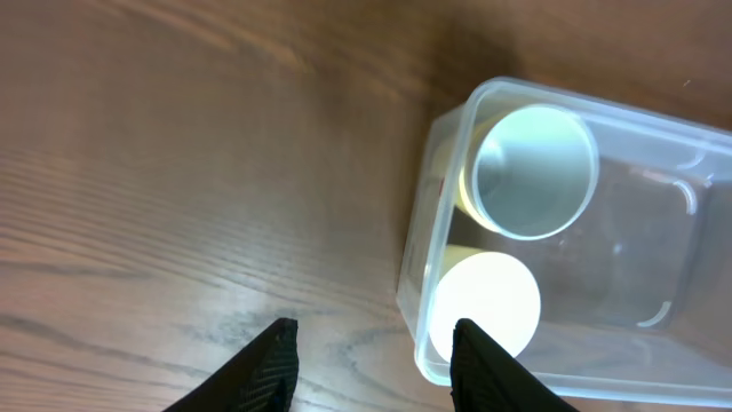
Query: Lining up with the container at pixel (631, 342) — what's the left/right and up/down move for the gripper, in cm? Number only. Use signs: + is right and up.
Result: (26.8, -21.3)
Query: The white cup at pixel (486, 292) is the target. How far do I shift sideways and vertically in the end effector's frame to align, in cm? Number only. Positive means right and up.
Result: (7.5, -7.8)
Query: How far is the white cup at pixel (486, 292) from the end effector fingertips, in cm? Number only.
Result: 15.9
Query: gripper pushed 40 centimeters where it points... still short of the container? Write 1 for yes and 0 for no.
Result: 0
